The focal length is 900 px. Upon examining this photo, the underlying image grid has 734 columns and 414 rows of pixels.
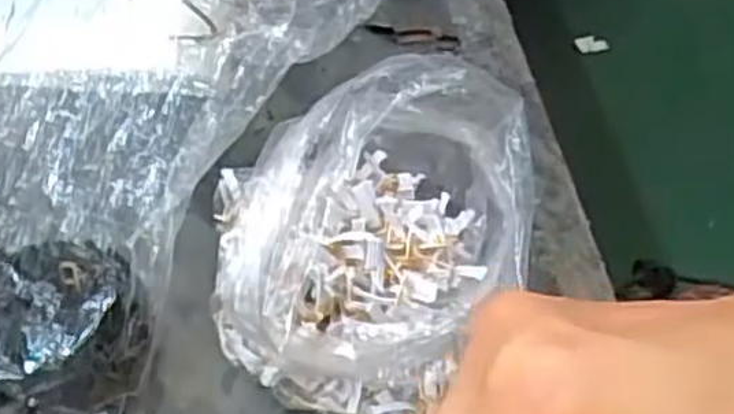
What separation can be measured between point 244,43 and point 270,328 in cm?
15.7

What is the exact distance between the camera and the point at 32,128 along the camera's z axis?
37.9 cm

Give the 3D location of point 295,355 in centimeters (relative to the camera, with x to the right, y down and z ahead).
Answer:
(-3.0, 5.8, 36.2)

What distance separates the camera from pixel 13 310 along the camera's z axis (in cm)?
37.8

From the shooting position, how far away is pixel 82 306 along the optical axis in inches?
14.74

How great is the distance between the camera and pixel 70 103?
38.1cm

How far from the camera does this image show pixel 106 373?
0.387m

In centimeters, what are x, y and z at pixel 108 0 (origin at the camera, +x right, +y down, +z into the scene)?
(-14.4, -11.5, 48.0)

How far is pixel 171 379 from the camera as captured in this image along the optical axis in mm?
434

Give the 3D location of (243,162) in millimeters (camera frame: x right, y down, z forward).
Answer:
(-71, -25, 499)

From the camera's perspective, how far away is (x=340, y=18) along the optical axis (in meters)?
0.447

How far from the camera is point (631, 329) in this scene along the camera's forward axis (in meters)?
0.222

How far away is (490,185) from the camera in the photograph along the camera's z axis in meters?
0.427
